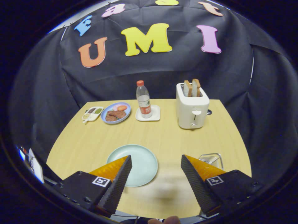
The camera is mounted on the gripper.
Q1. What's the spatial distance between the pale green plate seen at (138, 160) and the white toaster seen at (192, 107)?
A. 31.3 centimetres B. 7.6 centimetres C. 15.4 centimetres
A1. A

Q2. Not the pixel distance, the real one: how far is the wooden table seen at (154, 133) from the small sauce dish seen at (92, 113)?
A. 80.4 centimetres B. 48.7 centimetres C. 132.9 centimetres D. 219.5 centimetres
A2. B

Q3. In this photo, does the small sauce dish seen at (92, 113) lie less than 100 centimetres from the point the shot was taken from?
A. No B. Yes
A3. B

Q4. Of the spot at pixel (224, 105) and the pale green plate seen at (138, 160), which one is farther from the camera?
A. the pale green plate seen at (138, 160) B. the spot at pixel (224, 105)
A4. B

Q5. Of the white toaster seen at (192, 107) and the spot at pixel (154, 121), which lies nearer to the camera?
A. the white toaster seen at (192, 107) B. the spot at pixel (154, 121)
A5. A

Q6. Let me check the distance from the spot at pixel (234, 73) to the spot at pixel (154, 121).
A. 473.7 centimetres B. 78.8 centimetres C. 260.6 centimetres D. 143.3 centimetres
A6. B

